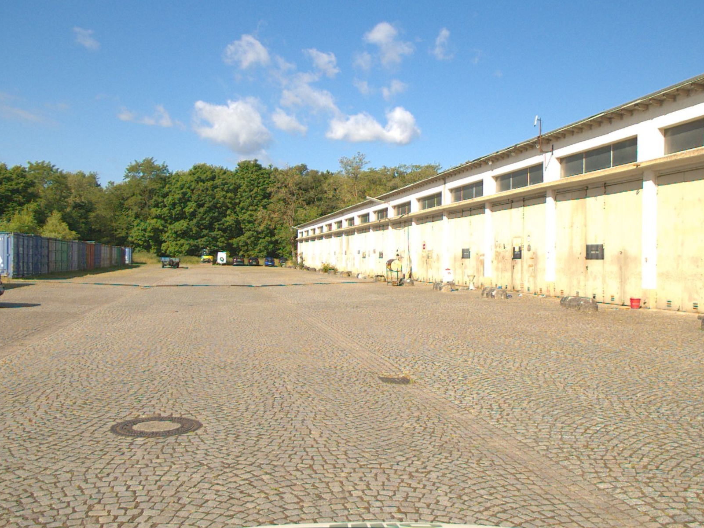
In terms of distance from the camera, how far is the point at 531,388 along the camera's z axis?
8.68m

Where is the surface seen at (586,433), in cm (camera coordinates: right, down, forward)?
(212, 146, 646)

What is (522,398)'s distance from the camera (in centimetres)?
806

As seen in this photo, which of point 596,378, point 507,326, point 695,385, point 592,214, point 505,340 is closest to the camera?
point 695,385

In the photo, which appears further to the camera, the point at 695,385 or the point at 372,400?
the point at 695,385

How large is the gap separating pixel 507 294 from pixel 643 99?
26.3 feet

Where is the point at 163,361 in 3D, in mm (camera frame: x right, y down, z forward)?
(-2749, 1345, 10335)

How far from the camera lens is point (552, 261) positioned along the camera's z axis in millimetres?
25824

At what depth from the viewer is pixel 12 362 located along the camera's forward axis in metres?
10.7

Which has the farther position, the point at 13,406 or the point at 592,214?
the point at 592,214

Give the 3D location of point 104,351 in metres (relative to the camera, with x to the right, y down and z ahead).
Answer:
(-4.04, 1.36, 11.55)

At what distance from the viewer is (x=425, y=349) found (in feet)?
40.3

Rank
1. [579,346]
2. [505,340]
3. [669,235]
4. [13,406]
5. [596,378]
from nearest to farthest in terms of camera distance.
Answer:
1. [13,406]
2. [596,378]
3. [579,346]
4. [505,340]
5. [669,235]

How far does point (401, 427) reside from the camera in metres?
6.57

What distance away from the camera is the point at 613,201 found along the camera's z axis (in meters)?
22.2

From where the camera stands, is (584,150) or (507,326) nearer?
(507,326)

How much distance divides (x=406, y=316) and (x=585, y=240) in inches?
341

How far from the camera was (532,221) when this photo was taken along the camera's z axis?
27.7m

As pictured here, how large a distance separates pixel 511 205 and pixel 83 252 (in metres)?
47.1

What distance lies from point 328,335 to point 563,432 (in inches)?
336

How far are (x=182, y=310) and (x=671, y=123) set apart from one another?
1418 centimetres

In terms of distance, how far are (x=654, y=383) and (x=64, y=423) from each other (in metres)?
6.73

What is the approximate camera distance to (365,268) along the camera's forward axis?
190ft
